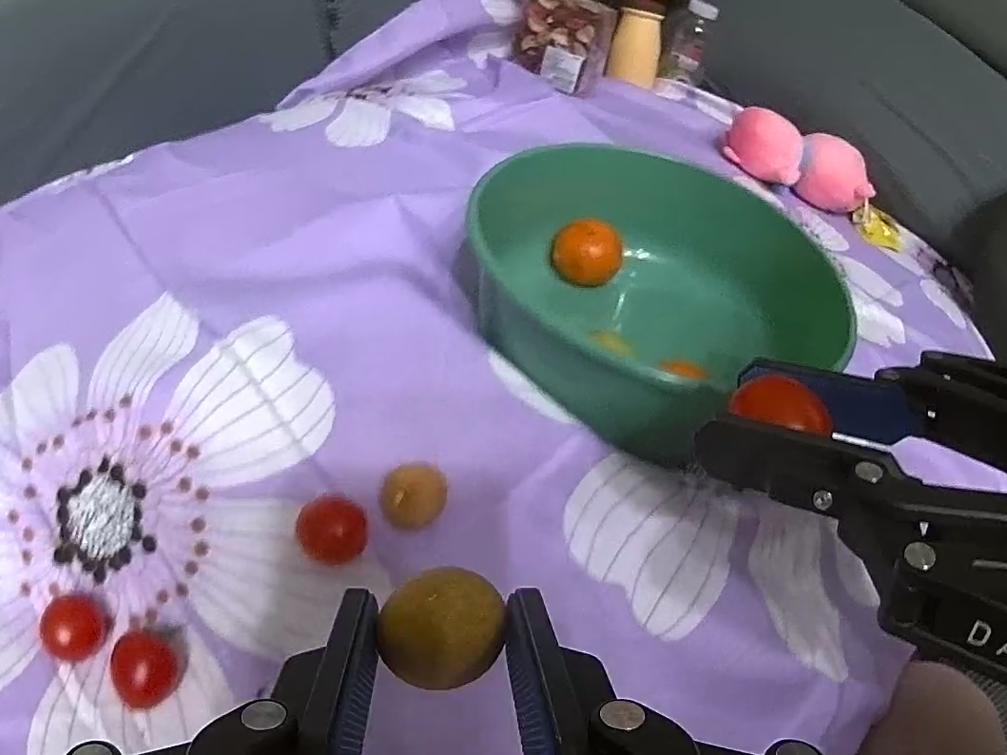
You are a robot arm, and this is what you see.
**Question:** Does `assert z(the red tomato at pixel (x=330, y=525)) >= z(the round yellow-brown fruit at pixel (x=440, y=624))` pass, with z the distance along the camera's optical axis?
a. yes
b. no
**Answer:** a.

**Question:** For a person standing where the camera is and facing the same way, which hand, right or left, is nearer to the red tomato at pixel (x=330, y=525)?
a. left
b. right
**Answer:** a.

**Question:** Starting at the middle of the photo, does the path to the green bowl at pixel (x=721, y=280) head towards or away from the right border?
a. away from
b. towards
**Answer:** b.

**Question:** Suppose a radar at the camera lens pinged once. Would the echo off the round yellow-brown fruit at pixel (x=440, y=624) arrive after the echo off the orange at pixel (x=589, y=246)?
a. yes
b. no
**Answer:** b.

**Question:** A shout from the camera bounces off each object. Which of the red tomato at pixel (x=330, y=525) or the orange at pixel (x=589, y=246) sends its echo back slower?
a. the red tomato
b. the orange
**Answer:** b.

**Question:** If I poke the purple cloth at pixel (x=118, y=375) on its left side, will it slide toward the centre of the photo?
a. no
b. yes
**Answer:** b.

